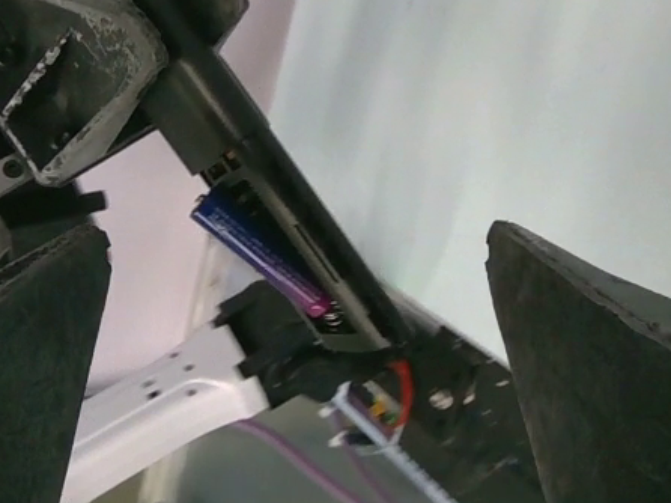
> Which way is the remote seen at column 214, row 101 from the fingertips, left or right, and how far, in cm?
left by 1.9
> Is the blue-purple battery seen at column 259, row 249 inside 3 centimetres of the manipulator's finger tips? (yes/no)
Yes
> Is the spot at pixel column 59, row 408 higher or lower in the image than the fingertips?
Lower
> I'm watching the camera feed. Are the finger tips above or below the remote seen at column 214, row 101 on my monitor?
Below
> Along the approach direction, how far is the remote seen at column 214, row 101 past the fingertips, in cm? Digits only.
2.3
